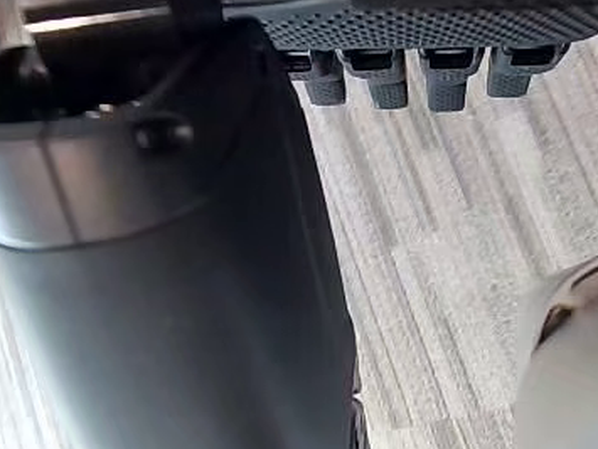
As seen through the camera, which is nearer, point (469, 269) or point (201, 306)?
point (201, 306)

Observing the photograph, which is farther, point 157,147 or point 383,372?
point 383,372

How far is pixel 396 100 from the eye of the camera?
146 mm

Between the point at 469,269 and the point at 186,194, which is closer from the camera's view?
the point at 186,194

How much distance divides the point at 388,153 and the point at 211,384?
0.648 m

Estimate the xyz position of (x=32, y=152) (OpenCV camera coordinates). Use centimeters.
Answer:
(-2.1, -0.6, 4.4)

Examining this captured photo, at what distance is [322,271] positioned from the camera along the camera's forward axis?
0.066 metres

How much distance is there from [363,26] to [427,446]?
0.716 meters

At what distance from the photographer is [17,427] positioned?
1280mm

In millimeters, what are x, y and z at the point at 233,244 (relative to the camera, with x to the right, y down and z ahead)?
(-6, 2, 51)

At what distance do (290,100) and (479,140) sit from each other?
0.585m

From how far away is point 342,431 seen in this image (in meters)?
0.068

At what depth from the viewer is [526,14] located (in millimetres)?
66

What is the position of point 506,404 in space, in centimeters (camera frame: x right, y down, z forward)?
(25.5, 22.3, 61.1)

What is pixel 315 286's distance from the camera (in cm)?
6.3

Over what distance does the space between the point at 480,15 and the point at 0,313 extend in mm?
1418

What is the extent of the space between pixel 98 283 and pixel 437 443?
720mm

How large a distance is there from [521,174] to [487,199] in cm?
5.2

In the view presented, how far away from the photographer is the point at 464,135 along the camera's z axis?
60.8 centimetres

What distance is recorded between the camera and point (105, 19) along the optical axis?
0.161ft

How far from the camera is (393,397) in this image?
0.710 m
